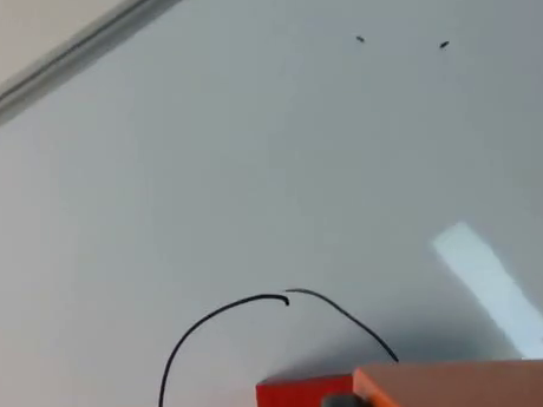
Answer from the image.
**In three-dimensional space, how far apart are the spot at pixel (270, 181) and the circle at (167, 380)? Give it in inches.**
4.0

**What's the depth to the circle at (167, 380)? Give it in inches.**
12.2

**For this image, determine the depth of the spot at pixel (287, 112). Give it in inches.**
13.6

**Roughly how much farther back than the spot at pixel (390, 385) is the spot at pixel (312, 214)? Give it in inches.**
8.4

